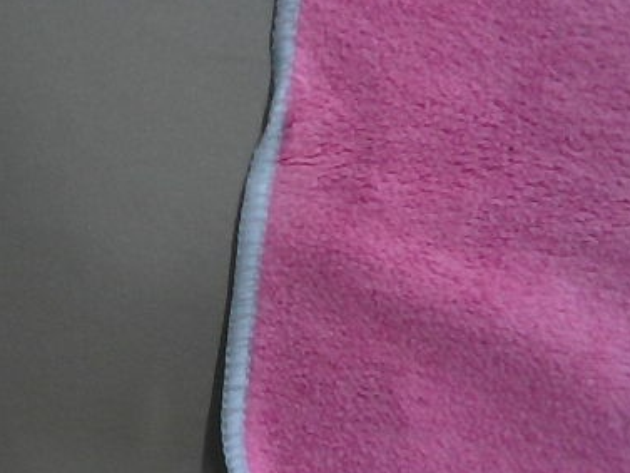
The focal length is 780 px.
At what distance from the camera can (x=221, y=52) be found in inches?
7.78

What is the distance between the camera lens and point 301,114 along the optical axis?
0.198 meters

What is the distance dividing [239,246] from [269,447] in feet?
0.163

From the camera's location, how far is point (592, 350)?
20.4cm

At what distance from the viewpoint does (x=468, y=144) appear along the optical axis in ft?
0.669

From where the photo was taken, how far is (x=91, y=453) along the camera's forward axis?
188 millimetres

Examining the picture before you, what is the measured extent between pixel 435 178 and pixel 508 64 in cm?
3.6

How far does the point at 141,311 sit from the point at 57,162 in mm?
43

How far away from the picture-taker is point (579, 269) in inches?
8.09

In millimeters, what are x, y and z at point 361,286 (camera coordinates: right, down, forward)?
(12, 12, 197)

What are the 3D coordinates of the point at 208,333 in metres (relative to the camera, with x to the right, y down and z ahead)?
(-0.027, 0.024, 0.193)

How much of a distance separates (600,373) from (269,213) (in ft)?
0.302

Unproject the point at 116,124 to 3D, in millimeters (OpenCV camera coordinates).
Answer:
(-50, -28, 192)

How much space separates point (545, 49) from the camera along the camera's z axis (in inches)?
8.23

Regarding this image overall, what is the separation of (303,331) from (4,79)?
3.88 inches

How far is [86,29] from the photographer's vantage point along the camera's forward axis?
19.3 centimetres

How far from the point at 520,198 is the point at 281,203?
0.061 metres

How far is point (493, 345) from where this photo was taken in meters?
0.201
